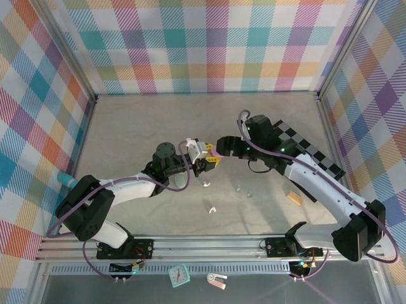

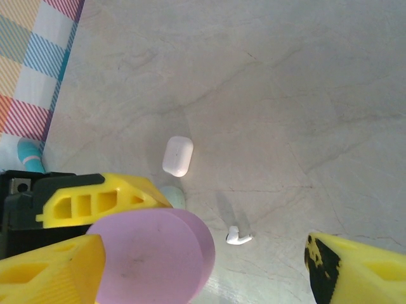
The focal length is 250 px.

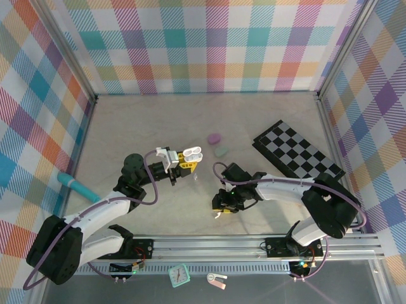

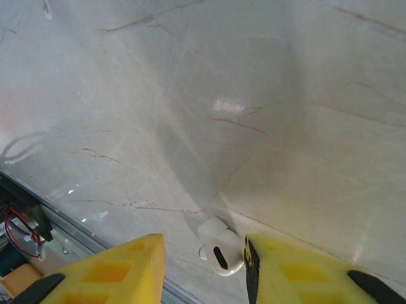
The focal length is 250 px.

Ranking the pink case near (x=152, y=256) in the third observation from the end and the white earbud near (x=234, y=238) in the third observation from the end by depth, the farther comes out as the white earbud.
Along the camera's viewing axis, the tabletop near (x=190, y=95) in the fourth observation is 8.1cm out.
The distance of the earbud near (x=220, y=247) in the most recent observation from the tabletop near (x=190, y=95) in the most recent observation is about 6.0cm.
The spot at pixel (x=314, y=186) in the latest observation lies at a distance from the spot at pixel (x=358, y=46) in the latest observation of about 3.8cm.
